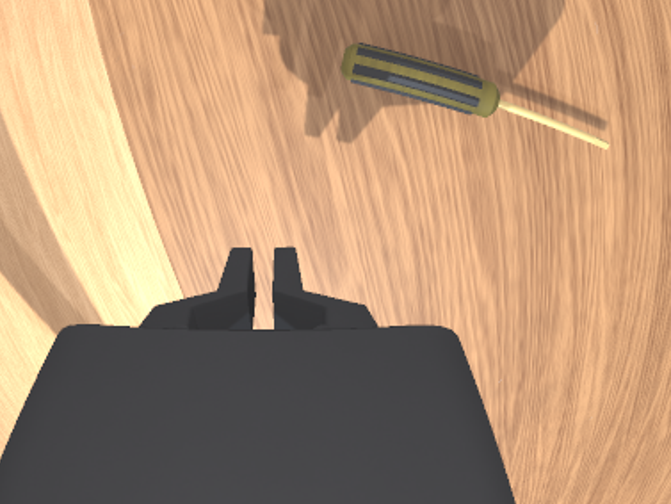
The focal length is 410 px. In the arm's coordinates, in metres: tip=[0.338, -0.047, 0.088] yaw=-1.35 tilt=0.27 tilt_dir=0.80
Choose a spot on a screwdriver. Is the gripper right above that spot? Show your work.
Screwdriver: at (436, 86)
Where the gripper would land: (287, 223)
Offset right in the image ≈ 0.064 m
Offset up in the image ≈ 0.068 m
Image right, in the arm's axes = (cos(yaw), sin(yaw)) = (cos(-1.35), sin(-1.35)) = (0.219, -0.976)
Image up, in the arm's axes = (-sin(yaw), cos(yaw)) = (0.976, 0.219)
Move = offset right · image right + offset up · image up = 0.064 · (0.219, -0.976) + 0.068 · (0.976, 0.219) = (0.080, -0.048) m
Target = tip + move = (0.338, -0.047) + (0.080, -0.048) = (0.418, -0.095) m
Length of the move = √(0.080² + (-0.048)²) = 0.093 m
Lined up (within 0.02 m)? 0.093 ≥ 0.02, so no
